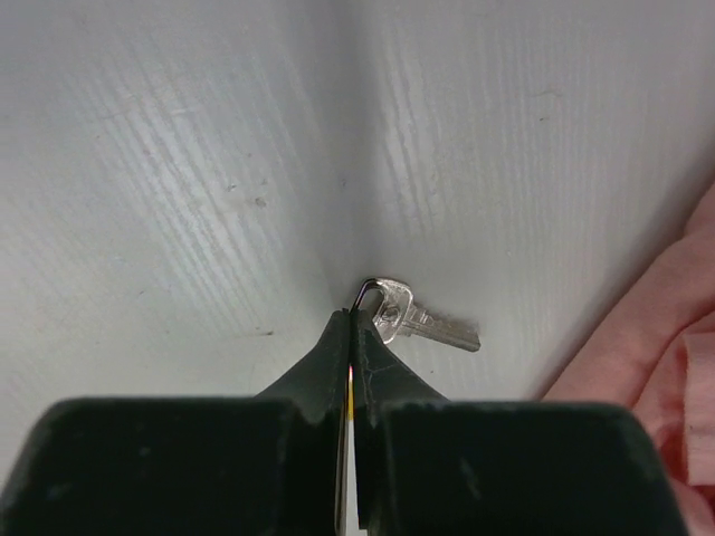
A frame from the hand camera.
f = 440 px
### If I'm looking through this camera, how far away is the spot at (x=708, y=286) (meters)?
0.132 meters.

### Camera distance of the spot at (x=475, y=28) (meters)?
0.113 meters.

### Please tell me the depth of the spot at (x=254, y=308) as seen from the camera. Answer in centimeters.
15.1 centimeters.

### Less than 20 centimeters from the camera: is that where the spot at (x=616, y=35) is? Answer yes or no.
Yes.

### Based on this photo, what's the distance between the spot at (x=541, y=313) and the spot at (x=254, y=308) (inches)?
4.2 inches.

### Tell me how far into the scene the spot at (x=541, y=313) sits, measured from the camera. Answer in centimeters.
16.4 centimeters.

